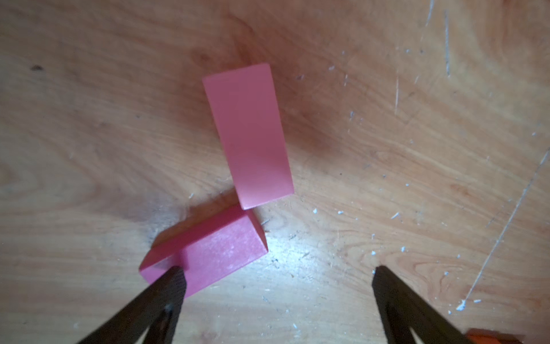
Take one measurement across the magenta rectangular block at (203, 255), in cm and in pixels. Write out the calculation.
Physical size ≈ 3.1 cm
Opposite edges: (189, 228), (217, 280)
Size in the image = √((217 - 189)² + (280 - 228)²) = 59 px
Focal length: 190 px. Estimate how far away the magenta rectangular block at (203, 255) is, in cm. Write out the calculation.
Distance from the camera = focal length · physical size / size in the image = 190 · 3.1 / 59 = 10.0 cm
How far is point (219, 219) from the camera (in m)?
0.10
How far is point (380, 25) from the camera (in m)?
0.10
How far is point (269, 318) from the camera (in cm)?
14.2
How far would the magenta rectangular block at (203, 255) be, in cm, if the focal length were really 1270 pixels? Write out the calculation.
Distance from the camera = focal length · physical size / size in the image = 1270 · 3.1 / 59 = 66.7 cm
